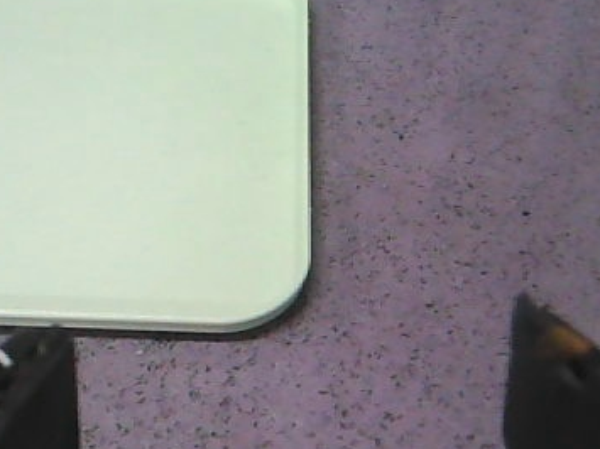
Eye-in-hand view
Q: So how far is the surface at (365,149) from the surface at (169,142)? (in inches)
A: 4
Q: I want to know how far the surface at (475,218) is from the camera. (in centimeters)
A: 36
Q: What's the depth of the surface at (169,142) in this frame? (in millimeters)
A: 382
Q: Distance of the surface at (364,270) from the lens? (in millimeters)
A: 337
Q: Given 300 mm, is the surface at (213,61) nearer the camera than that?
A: No
